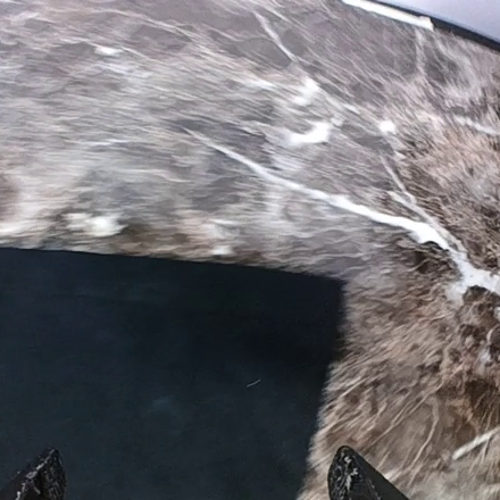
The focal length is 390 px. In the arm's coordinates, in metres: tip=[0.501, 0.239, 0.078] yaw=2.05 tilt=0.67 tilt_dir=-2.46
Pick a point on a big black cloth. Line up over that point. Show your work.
Big black cloth: at (172, 375)
Where the gripper would land: (221, 428)
Error right in the picture ~ -0.020 m
Error up in the picture ~ 0.022 m
Picture right, in the arm's axes = (cos(yaw), sin(yaw)) = (cos(2.05), sin(2.05)) = (-0.461, 0.887)
Picture up, in the arm's axes = (-sin(yaw), cos(yaw)) = (-0.887, -0.461)
Move = error right * picture right + error up * picture up = -0.020 * (-0.461, 0.887) + 0.022 * (-0.887, -0.461) = (-0.010, -0.028) m
New position = tip + move = (0.501, 0.239) + (-0.010, -0.028) = (0.491, 0.211) m
Length of the move = sqrt((-0.010)**2 + (-0.028)**2) = 0.030 m
Lined up before moving (within 0.02 m)? 0.030 >= 0.02, so no
